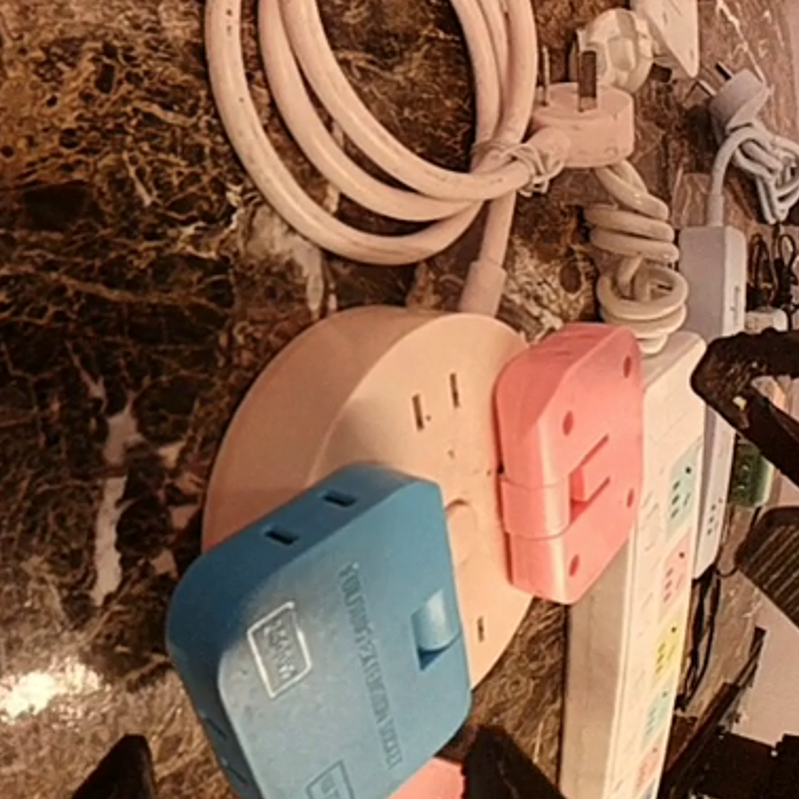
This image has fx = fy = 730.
Sliding the pink socket block near (571, 394) straight sideways in the image until it meets the blue plug, which direction would it travel: left or right?
left
If the white power strip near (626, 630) and the blue plug swapped places, which one would move rightward in the picture, the blue plug or the white power strip?
the blue plug
If every pixel's x were replaced by width minus x, which side would the white power strip land on, left or right?
left
Suppose the white power strip and the pink socket block near (571, 394) traded spots. Would the white power strip then be farther from the camera than the pink socket block near (571, 394)?
no
If I tell someone to run a cable straight from the camera to one object, which needs more cable, the pink socket block near (571, 394) or the white power strip?
the white power strip
